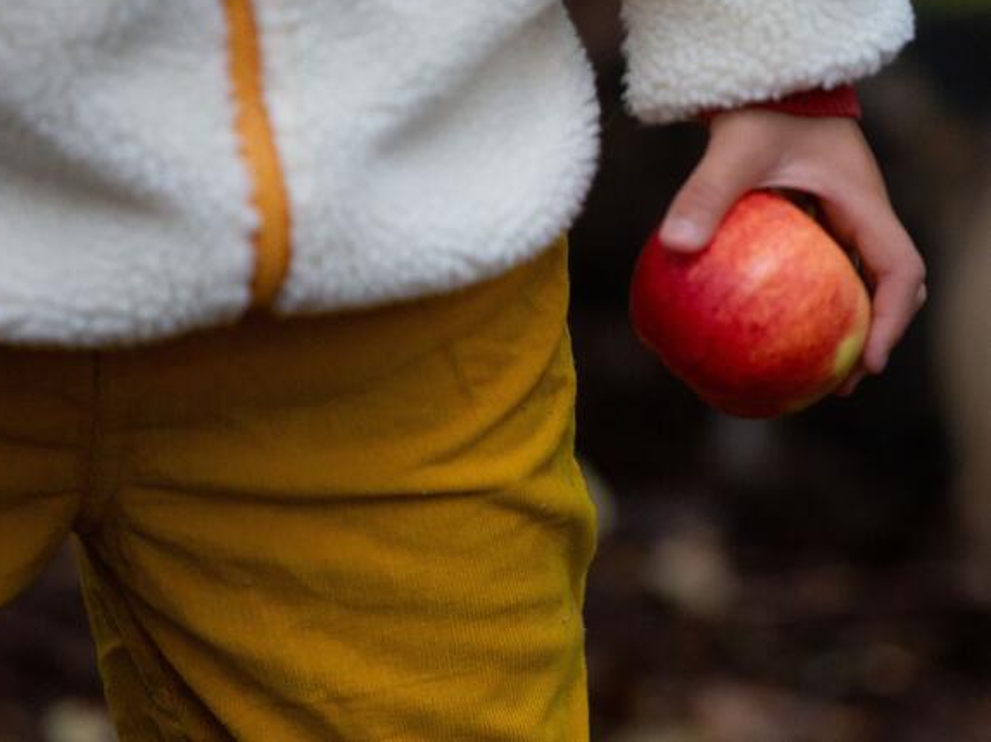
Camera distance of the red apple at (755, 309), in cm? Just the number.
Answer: 91.3
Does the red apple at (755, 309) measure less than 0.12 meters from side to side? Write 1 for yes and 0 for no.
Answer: 1
